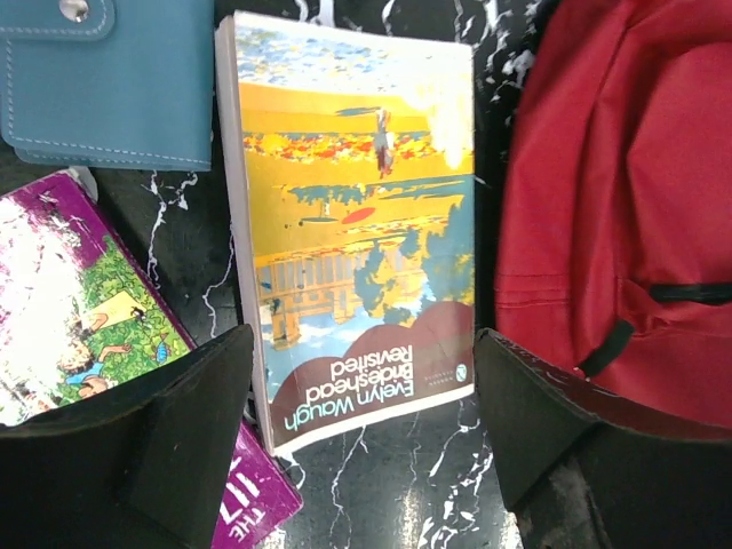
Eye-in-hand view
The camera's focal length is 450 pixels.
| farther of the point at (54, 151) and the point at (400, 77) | the point at (400, 77) |
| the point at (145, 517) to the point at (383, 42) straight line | 202 millimeters |
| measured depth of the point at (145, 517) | 79 millimeters |
